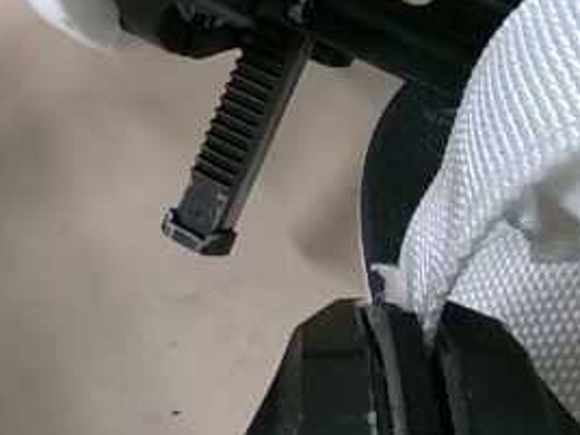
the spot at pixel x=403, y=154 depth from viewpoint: 158 millimeters
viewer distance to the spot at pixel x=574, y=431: 67 millimeters
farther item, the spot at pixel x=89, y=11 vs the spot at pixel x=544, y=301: the spot at pixel x=89, y=11
